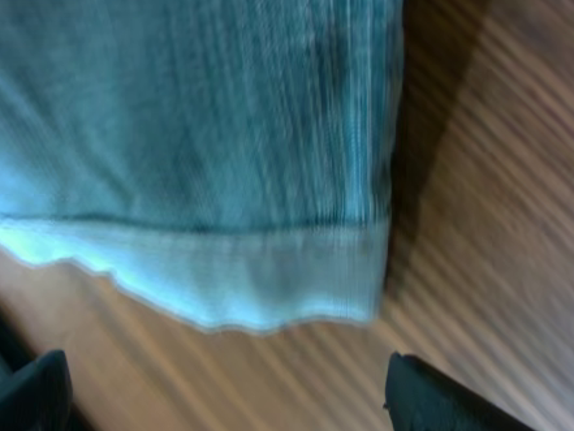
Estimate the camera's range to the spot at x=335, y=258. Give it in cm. I'd estimate 11.9 cm.
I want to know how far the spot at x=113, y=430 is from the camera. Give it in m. That's 0.221 m.
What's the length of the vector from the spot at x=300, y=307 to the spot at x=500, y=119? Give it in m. It comes to 0.073 m.
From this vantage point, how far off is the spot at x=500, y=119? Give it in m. The depth is 0.098 m.
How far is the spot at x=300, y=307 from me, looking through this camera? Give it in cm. Maybe 13.0 cm.
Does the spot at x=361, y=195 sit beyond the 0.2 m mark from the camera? no
